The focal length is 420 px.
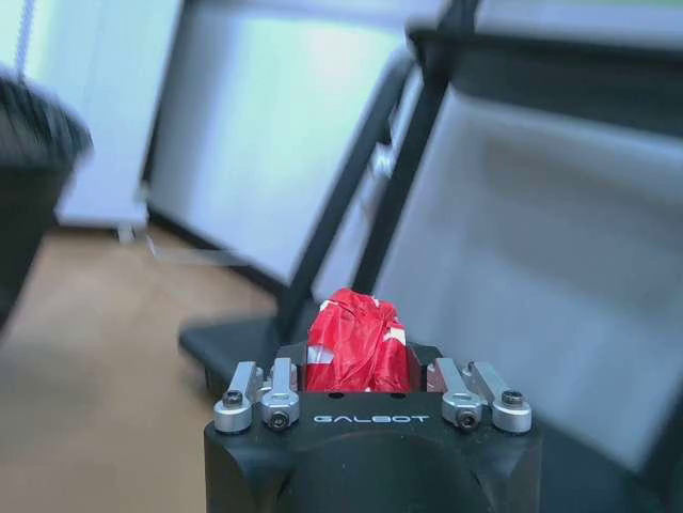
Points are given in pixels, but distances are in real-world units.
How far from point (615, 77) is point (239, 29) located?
1.032m

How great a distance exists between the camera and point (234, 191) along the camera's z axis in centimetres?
119.7

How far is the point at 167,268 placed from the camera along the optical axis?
1.097m

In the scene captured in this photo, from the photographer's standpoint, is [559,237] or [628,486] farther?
[559,237]

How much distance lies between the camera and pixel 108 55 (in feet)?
3.093

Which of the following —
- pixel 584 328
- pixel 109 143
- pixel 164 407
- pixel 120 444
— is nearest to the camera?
pixel 120 444

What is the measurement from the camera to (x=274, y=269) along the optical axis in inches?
44.01

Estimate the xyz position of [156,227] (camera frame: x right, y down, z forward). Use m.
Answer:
(-0.593, -0.109, 1.380)

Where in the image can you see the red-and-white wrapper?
[354,344]

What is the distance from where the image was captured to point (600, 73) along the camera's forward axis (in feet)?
1.536

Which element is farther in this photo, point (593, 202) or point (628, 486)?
point (593, 202)

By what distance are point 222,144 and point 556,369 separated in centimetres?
102.2

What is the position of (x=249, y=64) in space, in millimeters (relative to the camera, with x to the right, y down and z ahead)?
(-242, -548, 1165)

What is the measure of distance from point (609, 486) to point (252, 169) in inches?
40.11

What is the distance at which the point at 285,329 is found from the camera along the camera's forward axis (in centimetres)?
67.1

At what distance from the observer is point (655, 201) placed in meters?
0.661

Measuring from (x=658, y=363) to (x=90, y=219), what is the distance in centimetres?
124.3

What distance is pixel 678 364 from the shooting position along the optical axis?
649mm
